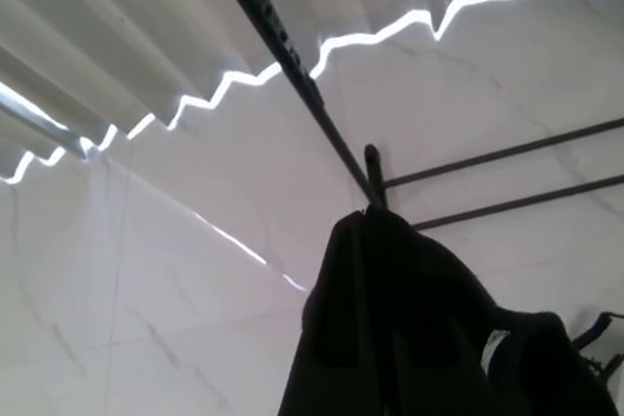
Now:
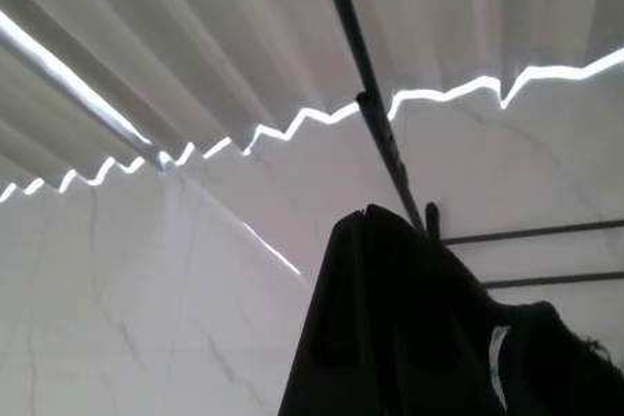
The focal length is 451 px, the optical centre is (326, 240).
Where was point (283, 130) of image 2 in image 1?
[208, 98]
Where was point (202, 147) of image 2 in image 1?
[124, 127]
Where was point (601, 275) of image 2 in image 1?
[555, 194]
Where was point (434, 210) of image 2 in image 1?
[373, 152]
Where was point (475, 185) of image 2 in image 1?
[414, 121]
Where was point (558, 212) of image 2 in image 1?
[503, 135]
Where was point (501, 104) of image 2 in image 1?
[435, 36]
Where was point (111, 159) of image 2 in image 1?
[28, 153]
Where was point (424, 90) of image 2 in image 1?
[353, 35]
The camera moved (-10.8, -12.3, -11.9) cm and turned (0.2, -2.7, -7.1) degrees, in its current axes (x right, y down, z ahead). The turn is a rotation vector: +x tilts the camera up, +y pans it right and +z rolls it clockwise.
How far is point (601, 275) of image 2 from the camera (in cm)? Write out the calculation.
Match in image 1: (555, 194)
Lens distortion: small
Without the rotation = (555, 194) rotated by (-0.2, 2.7, 7.1) degrees = (586, 225)
Parallax in y = 225 − 275 = -50 px
Pixels from centre = 225 − 240 = -15 px
Depth = (focal length × move down − pixels from centre × move ahead) / parallax = (451 × (-12.3) − (-15) × (-11.9)) / (-50) = (-5547.3 − 178.5) / (-50) = -5725.8 / (-50) = 114.5 cm
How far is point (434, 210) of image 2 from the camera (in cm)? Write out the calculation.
Match in image 1: (373, 152)
Lens distortion: small
Without the rotation = (373, 152) rotated by (-0.2, 2.7, 7.1) degrees = (405, 161)
Parallax in y = 161 − 210 = -49 px
Pixels from centre = 161 − 240 = -79 px
Depth = (focal length × move down − pixels from centre × move ahead) / parallax = (451 × (-12.3) − (-79) × (-11.9)) / (-49) = (-5547.3 − 940.1) / (-49) = -6487.4 / (-49) = 132.4 cm
